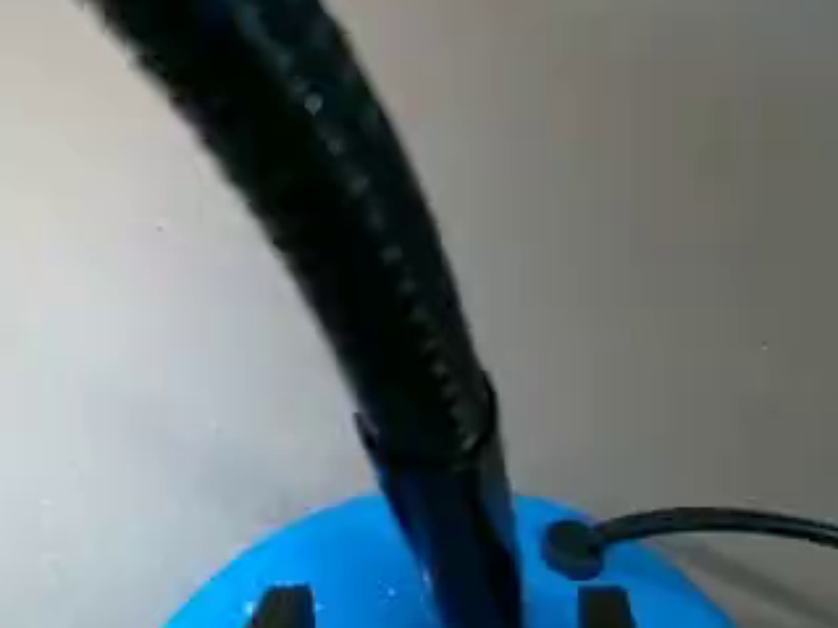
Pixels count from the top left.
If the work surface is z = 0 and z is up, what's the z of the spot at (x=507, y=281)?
0 mm
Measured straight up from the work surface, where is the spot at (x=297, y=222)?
162 mm
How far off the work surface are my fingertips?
52 mm
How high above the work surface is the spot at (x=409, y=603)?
21 mm
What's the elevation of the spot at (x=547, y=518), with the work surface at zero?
17 mm
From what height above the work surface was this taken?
212 mm
